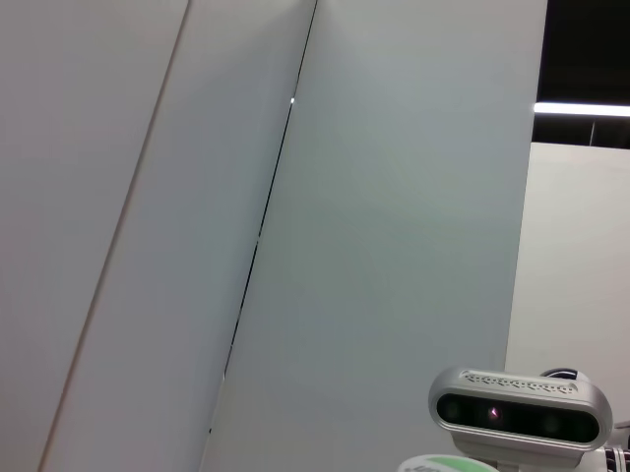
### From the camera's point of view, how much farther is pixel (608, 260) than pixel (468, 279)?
Roughly 223 cm.

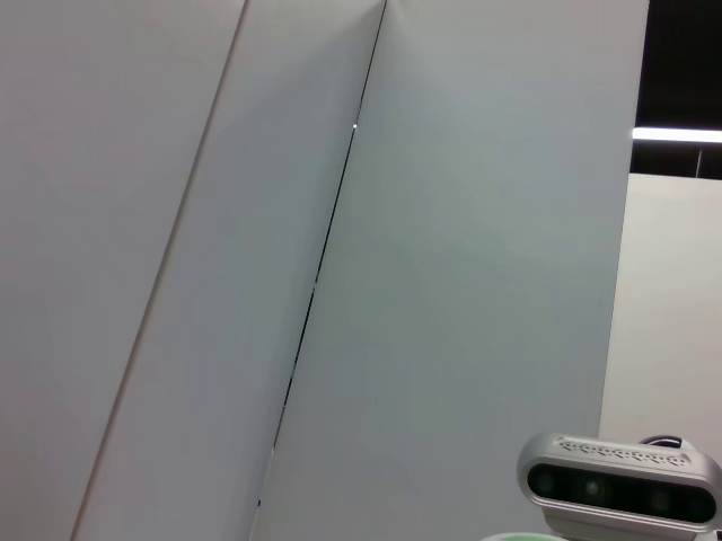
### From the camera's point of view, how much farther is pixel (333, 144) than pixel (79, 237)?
Roughly 50 cm.

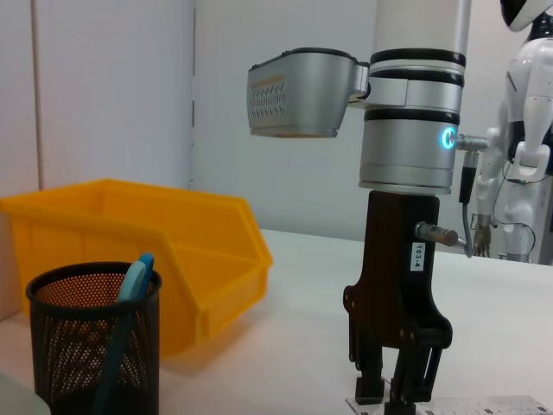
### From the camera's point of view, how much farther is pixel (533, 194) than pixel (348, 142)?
Roughly 91 cm.

